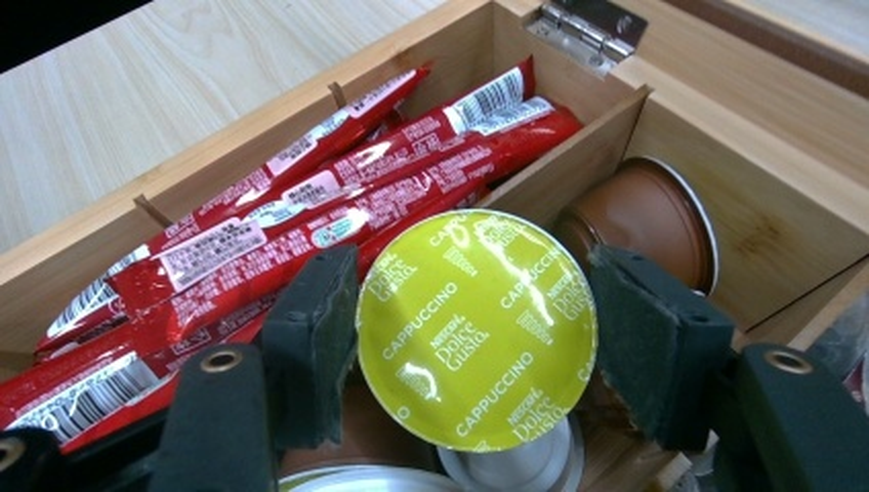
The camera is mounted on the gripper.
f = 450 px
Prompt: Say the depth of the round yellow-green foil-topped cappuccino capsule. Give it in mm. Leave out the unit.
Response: 83

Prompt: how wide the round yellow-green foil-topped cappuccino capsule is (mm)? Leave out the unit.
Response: 44

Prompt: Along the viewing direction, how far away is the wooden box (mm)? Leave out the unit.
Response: 126

